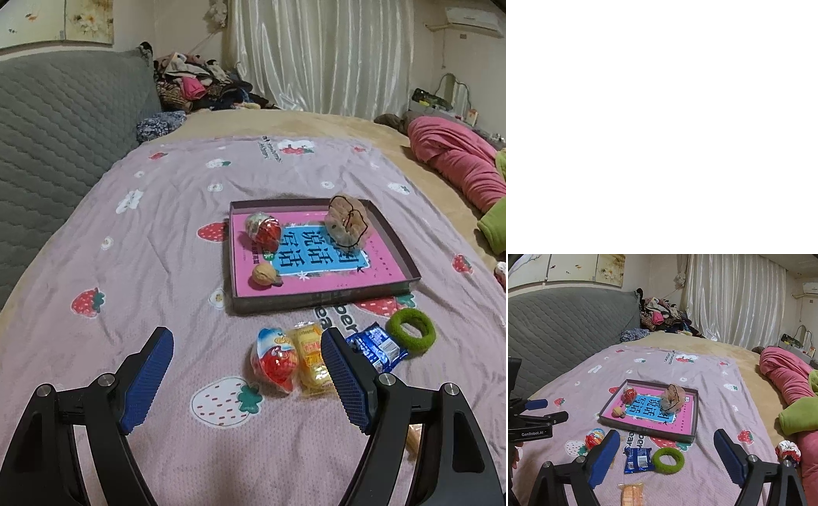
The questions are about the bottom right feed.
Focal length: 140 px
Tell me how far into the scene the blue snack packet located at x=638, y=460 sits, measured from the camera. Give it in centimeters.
26.4
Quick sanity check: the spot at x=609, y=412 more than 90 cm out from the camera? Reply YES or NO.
NO.
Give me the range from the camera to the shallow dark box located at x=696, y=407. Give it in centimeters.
45.5
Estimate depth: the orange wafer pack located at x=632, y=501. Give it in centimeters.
16.9
